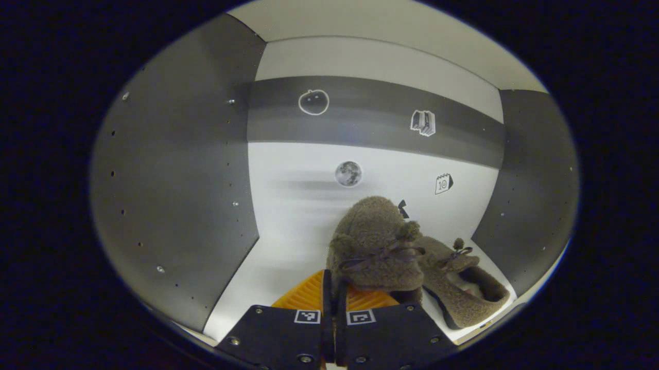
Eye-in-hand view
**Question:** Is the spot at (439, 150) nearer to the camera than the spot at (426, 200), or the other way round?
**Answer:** spot at (439, 150)

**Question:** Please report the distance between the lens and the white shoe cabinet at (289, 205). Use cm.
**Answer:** 27

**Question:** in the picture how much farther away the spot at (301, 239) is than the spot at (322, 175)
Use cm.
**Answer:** 5

